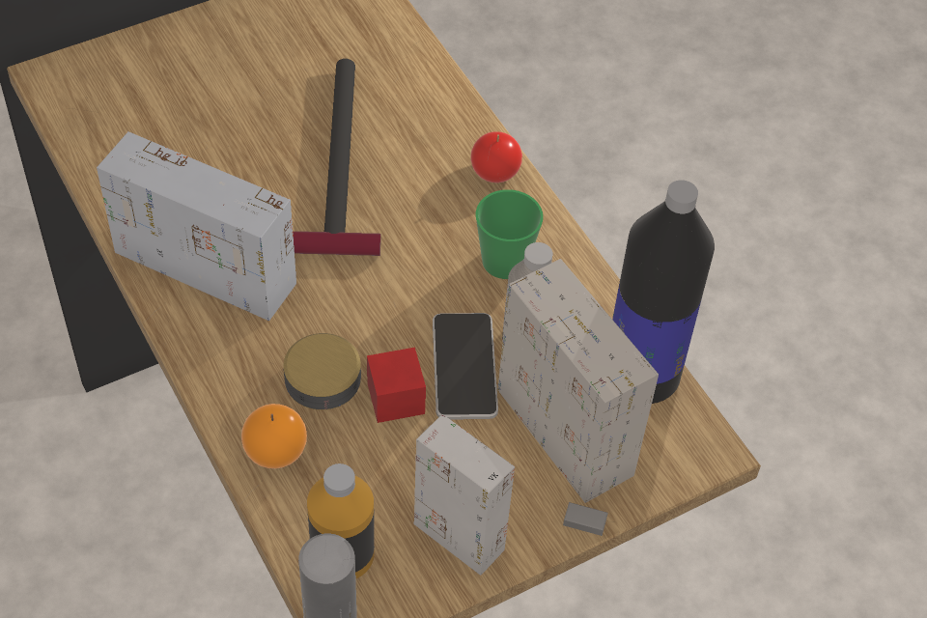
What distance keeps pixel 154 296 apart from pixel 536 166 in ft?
4.179

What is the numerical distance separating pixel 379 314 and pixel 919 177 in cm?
153.4

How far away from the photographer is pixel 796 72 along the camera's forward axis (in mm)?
3168

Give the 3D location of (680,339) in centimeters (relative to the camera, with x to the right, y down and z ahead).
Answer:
(23.0, 3.2, 169.5)

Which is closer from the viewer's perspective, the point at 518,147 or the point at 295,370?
the point at 295,370

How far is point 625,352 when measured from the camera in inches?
62.34

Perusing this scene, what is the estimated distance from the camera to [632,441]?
5.429ft

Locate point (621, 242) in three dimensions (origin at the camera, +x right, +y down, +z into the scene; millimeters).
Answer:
(286, -120, 2889)

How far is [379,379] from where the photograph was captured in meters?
1.724

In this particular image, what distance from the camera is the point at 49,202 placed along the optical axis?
227.7cm

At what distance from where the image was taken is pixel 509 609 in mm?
2445

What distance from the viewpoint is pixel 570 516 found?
167.8 cm

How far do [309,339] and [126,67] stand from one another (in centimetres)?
52.3

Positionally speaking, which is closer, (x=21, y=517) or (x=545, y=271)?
(x=545, y=271)

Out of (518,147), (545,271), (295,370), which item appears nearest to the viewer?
(545,271)

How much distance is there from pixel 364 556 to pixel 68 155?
685 millimetres

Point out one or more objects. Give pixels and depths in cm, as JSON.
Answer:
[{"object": "phone", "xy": [464, 366], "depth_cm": 179.4}, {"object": "box", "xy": [462, 493], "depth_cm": 155.4}]

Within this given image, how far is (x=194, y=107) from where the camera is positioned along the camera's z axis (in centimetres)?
202.7
